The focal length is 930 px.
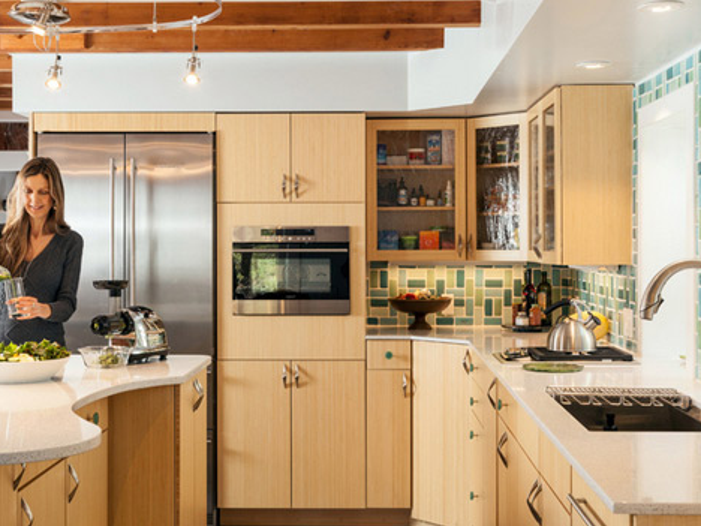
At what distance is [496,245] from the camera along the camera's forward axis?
4.90 m

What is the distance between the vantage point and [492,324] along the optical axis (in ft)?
17.7

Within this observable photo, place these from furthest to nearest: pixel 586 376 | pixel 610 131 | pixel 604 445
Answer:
pixel 610 131, pixel 586 376, pixel 604 445

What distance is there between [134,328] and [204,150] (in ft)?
5.07

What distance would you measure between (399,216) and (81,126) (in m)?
1.74

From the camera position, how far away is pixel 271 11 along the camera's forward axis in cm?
393

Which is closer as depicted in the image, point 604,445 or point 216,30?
point 604,445

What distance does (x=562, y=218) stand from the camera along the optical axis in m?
4.05

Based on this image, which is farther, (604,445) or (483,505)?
(483,505)

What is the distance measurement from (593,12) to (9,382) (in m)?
2.12

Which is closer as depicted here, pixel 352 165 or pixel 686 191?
pixel 686 191

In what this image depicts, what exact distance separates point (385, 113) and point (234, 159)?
2.73ft

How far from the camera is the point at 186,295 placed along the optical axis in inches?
187

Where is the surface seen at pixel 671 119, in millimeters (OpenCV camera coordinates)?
(1258, -563, 3669)

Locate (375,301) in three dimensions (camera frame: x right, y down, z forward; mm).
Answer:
(143, 226, 5400)

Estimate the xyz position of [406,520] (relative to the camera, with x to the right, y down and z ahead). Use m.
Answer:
(0.30, 1.36, 4.93)

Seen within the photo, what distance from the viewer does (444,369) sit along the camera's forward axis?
15.3 ft

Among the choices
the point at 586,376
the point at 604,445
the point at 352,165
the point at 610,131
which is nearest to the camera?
the point at 604,445

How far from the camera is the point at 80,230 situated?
4.76 m

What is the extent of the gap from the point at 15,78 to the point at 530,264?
3.01 m

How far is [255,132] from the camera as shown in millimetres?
4796

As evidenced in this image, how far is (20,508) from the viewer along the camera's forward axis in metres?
2.34

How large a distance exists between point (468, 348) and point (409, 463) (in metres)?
0.75
